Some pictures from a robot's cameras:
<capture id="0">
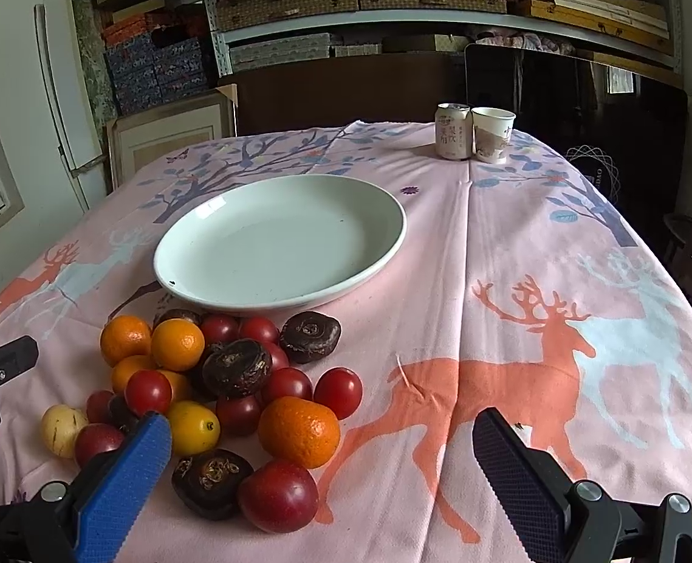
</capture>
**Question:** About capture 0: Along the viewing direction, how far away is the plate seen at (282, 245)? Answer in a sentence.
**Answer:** The camera is separated from the plate seen at (282, 245) by 39 cm.

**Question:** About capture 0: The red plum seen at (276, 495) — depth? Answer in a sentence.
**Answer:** The red plum seen at (276, 495) appears at a camera distance of 15 cm.

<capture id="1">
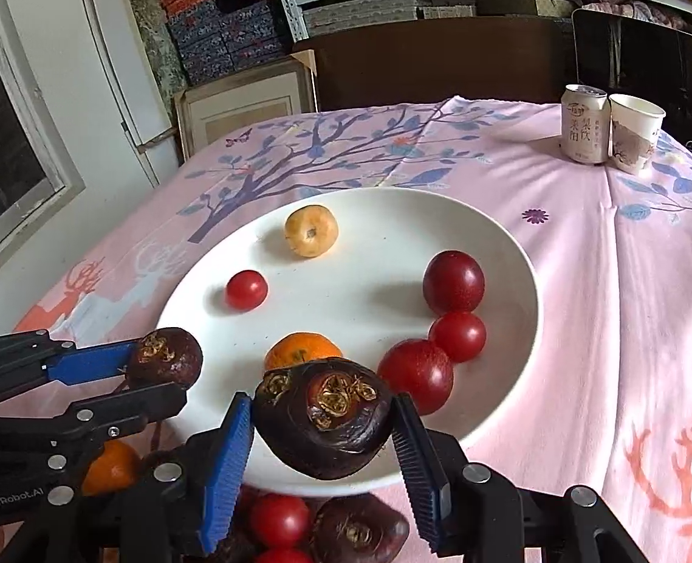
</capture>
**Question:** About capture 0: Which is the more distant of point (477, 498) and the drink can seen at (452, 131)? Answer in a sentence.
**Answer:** Between point (477, 498) and the drink can seen at (452, 131), the more distant from the lens is the drink can seen at (452, 131).

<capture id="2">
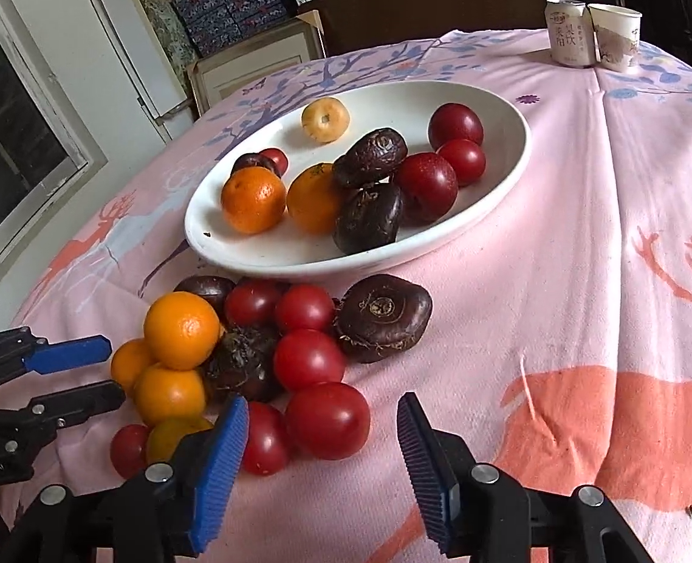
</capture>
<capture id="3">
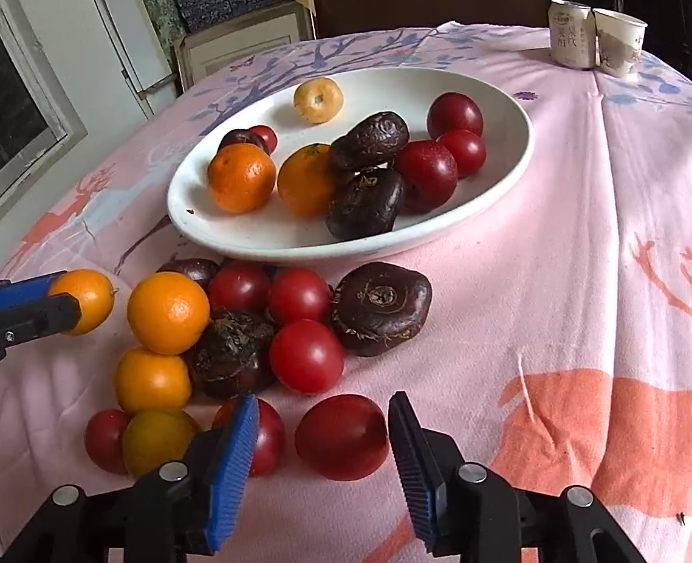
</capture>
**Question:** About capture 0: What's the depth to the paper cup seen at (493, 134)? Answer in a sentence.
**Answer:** The range from the camera to the paper cup seen at (493, 134) is 54 cm.

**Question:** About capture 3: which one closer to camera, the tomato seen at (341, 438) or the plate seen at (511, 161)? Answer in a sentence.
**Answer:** Checking the tomato seen at (341, 438) against the plate seen at (511, 161), the one with less depth is the tomato.

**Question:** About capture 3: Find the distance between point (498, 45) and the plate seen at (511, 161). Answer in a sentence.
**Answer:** The vector from point (498, 45) to the plate seen at (511, 161) has a length of 40 cm.

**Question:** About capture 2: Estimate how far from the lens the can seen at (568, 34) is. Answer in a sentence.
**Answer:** The image puts the can seen at (568, 34) at a depth of 33 cm.

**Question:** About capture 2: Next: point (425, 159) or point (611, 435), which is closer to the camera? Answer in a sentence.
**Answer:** In the depth comparison of point (425, 159) and point (611, 435), the closer one is point (611, 435).

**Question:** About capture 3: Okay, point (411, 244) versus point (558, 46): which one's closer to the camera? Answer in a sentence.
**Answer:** Of point (411, 244) and point (558, 46), the camera is closer to point (411, 244).

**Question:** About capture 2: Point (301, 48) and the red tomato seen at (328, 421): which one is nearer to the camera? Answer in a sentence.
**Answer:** Between point (301, 48) and the red tomato seen at (328, 421), the one closer to the camera is the red tomato seen at (328, 421).

